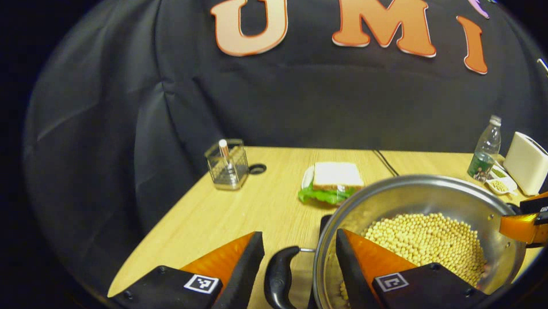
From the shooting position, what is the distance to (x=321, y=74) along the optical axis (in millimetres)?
486

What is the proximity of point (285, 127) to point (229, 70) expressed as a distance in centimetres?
29.9

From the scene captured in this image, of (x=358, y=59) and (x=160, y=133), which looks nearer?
(x=358, y=59)

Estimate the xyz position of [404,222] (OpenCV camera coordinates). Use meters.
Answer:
(0.169, 0.105, 0.182)

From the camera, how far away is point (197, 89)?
63.4 centimetres

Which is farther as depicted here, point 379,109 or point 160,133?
point 160,133

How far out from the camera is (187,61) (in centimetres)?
57.3

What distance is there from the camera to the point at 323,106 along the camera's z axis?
54.3 cm

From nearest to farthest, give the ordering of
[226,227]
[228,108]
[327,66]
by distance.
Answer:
[226,227] → [327,66] → [228,108]

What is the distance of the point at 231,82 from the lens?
58.5 centimetres

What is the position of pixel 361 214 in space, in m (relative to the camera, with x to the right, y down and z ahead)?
(0.099, 0.079, 0.185)

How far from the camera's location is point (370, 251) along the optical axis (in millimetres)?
90

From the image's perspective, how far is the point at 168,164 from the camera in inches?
29.30

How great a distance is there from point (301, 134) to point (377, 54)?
15.30 inches

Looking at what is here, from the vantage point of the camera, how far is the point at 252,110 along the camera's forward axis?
2.036 feet

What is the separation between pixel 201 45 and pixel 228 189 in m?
0.58

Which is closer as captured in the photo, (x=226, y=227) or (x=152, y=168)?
(x=226, y=227)

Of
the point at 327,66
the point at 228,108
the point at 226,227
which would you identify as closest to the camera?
the point at 226,227

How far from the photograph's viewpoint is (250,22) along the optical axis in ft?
1.44

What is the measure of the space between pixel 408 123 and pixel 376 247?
54.8 cm

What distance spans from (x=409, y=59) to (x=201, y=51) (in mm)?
697

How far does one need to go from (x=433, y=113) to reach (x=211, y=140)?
84.8 cm

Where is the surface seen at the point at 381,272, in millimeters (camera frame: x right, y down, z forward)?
(55, 73, 66)
